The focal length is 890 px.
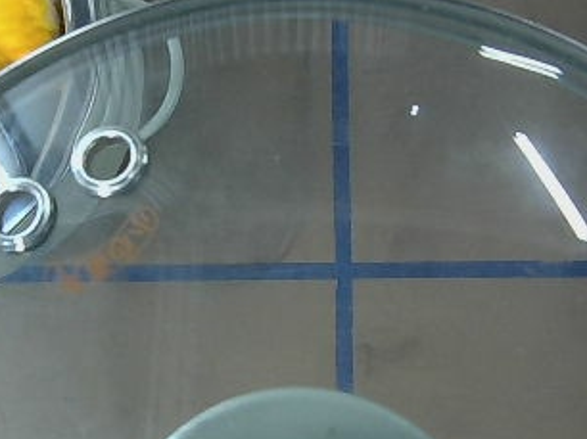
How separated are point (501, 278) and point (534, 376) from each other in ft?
0.199

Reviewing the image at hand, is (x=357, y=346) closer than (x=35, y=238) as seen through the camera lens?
No

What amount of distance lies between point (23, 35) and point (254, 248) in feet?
0.585

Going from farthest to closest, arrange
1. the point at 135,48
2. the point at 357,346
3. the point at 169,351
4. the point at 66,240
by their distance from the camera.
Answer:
the point at 357,346 → the point at 169,351 → the point at 66,240 → the point at 135,48

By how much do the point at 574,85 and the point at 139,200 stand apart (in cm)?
11.0

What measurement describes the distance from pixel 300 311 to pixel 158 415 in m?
0.103

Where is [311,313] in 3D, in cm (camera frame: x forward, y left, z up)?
(52.7, -1.1, -5.6)

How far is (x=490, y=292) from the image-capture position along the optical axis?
0.531 meters

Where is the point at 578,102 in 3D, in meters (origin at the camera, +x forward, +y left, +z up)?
(0.202, -0.063, 0.026)

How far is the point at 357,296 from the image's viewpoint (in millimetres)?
529

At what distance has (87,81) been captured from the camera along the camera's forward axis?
0.206 meters

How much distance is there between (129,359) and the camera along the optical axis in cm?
48.4

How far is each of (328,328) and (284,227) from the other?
67mm

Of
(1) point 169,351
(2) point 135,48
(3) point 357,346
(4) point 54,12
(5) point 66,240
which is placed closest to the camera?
(2) point 135,48

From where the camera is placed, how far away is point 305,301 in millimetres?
527

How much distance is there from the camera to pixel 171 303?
505mm

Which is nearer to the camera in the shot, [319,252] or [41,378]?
[41,378]

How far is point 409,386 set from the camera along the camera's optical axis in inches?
20.89

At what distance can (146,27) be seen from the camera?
203 millimetres

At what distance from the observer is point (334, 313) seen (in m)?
0.529

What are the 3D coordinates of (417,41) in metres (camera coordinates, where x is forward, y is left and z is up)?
(0.206, -0.028, 0.041)

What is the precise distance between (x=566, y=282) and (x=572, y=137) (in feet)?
1.126

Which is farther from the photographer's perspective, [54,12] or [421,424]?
[421,424]
